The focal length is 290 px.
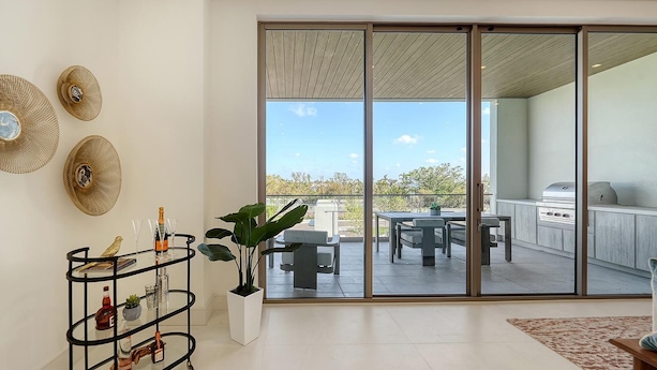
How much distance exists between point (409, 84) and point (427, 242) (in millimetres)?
1843

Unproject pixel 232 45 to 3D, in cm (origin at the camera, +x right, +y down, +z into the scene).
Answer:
(-100, -145, 294)

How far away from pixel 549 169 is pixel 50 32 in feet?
15.6

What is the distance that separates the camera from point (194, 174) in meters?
2.65

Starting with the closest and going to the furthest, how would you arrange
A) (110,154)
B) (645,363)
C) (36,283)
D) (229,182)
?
(645,363)
(36,283)
(110,154)
(229,182)

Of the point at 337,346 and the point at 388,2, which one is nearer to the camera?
the point at 337,346

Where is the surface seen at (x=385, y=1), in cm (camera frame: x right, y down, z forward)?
(59, -192, 299)

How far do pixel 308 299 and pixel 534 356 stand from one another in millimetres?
1988

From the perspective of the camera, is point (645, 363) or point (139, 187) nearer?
point (645, 363)

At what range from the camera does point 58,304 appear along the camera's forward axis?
1913 millimetres

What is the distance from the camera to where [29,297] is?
170 centimetres

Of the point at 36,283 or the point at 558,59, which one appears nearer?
the point at 36,283

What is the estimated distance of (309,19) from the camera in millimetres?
3051

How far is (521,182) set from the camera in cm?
337

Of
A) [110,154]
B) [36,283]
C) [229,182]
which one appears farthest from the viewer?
[229,182]

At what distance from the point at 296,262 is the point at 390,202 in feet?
4.12

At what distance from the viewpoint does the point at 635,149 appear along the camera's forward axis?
341cm

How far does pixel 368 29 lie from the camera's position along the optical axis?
122 inches

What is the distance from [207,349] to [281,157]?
189cm

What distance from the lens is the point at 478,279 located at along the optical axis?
3.21 meters

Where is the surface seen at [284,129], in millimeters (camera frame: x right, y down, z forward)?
(-488, -617, 3154)

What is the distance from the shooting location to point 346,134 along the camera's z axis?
10.5ft

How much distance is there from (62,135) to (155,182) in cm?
78
